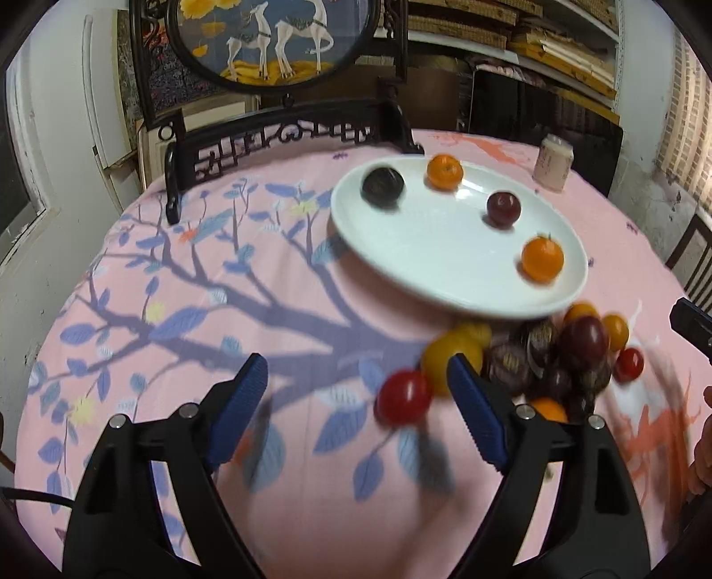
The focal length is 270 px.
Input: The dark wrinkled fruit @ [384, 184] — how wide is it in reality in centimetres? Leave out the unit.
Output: 4.0
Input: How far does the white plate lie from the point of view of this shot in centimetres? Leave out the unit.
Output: 23.8
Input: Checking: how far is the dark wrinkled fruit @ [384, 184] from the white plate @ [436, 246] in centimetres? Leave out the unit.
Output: 8.2
